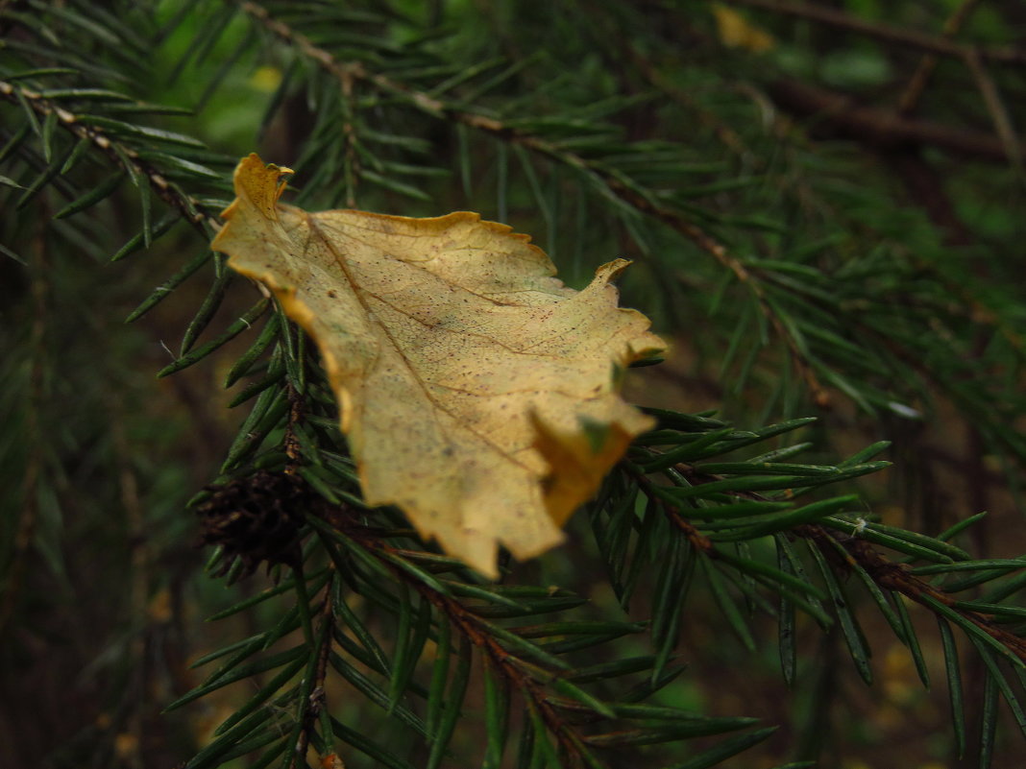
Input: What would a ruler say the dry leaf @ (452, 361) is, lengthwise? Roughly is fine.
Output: 2 inches
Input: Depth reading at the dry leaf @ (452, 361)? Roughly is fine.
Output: 4 inches
